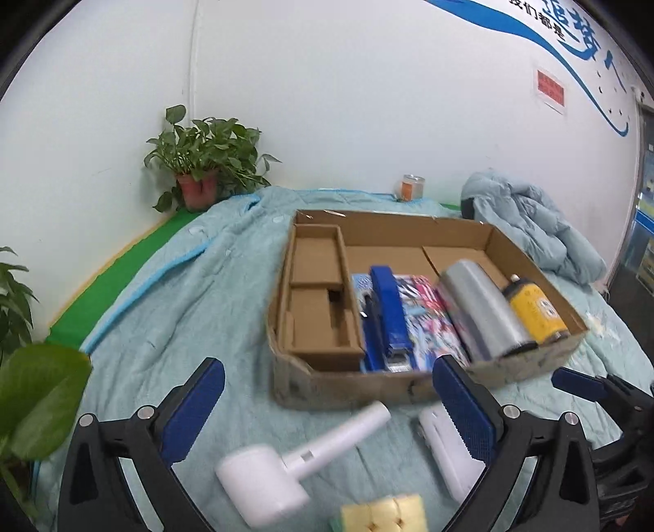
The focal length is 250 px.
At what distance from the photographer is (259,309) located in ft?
1.171

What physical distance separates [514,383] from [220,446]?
0.356 meters

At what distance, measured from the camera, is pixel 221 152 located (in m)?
0.614

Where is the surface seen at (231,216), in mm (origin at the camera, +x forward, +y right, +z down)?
(604, -246, -176)

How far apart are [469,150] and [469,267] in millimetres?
844

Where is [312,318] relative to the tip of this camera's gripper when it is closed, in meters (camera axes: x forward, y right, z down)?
(0.168, -0.017, 0.006)

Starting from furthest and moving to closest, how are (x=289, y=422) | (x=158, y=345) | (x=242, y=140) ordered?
1. (x=242, y=140)
2. (x=158, y=345)
3. (x=289, y=422)

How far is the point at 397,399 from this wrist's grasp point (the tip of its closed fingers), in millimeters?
141

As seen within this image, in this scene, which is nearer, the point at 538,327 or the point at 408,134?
the point at 538,327

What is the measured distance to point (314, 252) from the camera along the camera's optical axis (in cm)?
39.8

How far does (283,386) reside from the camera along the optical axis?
8.88 inches

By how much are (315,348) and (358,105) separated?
0.895m

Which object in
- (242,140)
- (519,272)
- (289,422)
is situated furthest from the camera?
(242,140)

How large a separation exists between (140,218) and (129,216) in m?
0.053

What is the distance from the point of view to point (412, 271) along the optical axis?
0.447 metres

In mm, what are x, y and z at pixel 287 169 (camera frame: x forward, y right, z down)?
(890, -153, -441)

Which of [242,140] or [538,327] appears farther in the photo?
[242,140]

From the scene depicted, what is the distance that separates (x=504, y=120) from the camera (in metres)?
0.717

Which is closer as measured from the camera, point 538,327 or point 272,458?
point 272,458

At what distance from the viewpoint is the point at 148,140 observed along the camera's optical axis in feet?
1.578

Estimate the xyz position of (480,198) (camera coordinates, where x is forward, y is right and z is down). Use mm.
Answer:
(568, 419, -235)

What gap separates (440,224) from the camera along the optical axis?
490 millimetres

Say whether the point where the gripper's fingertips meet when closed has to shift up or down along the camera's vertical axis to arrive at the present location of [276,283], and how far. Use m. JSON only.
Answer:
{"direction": "up", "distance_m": 0.036}

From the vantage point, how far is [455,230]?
496 mm

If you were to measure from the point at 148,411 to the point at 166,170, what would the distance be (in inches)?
37.34

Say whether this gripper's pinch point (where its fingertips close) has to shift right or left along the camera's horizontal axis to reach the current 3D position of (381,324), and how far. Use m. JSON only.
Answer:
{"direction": "right", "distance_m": 0.054}

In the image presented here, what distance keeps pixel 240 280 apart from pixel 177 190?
64.9 cm
